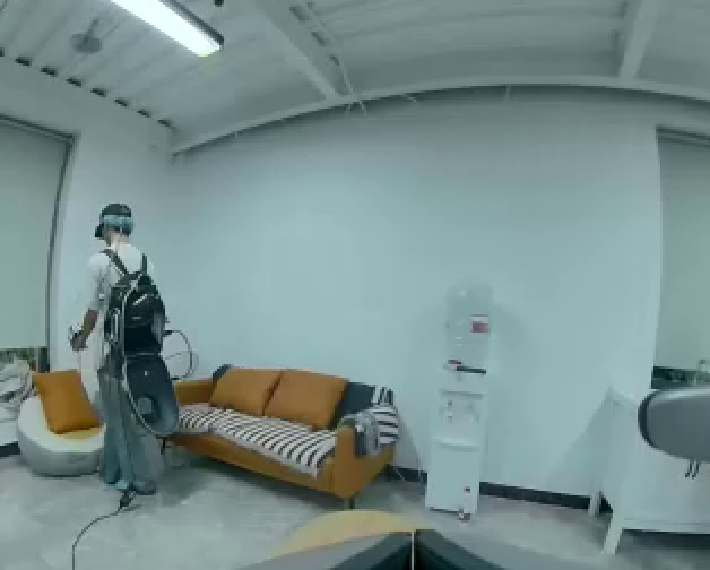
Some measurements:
The distance between the camera and the spot at x=620, y=249 comes out to 1.70 m.
The distance between the camera and the spot at x=503, y=426 comes out to 1.82 m.
The distance between the camera and the spot at x=455, y=93 comes out to 2.31 m.
The distance between the camera and the spot at x=704, y=478 comes out to 0.92 m.
The distance between the camera and the spot at x=254, y=100 comes out to 2.90 m.
The distance between the camera and the spot at x=360, y=469 comes out to 1.64 m.
